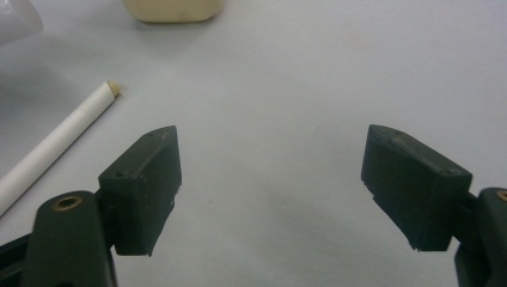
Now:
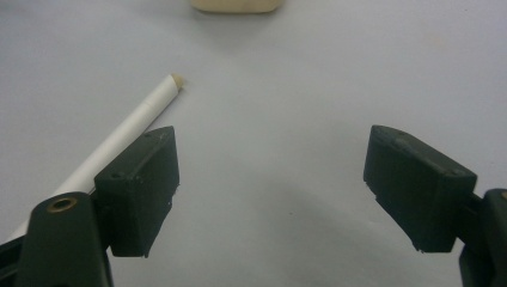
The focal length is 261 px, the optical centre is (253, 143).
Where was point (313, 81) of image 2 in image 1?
[244, 82]
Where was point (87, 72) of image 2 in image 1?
[29, 83]
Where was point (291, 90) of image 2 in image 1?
[222, 91]
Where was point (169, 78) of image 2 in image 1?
[104, 85]
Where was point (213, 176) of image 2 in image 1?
hidden
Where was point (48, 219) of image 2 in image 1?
on the gripper
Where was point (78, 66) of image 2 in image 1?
[20, 78]
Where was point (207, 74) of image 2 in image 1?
[145, 80]
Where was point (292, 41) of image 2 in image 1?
[227, 46]
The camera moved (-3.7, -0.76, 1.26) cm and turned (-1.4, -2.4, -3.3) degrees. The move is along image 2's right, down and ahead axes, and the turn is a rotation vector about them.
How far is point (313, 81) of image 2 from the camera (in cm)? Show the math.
Same point in image 1: (244, 82)
Lens distortion: small
Without the rotation = (244, 82) rotated by (1.4, 2.4, 3.3) degrees = (259, 75)
Shift in x = 259 - 313 = -54 px
Pixels from centre = 259 - 253 = 6 px
Depth = (focal length × move right - pixels from centre × move ahead) / shift = (261 × (-3.7) - 6 × 1.26) / (-54) = (-965.7 - 7.56) / (-54) = -973.26 / (-54) = 18.0 cm
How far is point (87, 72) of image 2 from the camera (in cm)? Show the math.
Same point in image 1: (29, 83)
Lens distortion: small
Without the rotation = (29, 83) rotated by (1.4, 2.4, 3.3) degrees = (50, 66)
Shift in x = 50 - 87 = -37 px
Pixels from centre = 50 - 253 = -203 px
Depth = (focal length × move right - pixels from centre × move ahead) / shift = (261 × (-3.7) - (-203) × 1.26) / (-37) = (-965.7 - (-255.78)) / (-37) = -709.92 / (-37) = 19.2 cm
